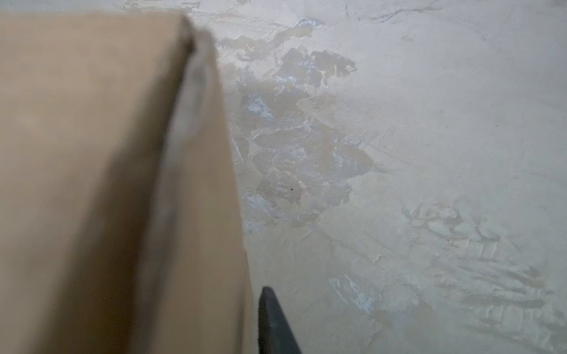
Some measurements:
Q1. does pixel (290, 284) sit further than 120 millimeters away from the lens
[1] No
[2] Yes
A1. 2

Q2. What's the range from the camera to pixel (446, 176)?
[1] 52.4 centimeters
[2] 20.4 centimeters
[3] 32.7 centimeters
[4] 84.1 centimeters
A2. 2

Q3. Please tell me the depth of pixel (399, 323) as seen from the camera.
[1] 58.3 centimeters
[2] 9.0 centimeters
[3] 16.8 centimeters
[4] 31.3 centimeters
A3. 3

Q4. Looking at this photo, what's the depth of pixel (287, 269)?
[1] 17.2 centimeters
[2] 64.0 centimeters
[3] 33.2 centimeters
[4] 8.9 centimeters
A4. 1

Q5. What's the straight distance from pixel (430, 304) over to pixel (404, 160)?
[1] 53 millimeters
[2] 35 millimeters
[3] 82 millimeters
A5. 3

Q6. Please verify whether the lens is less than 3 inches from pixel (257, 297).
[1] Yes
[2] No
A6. 2

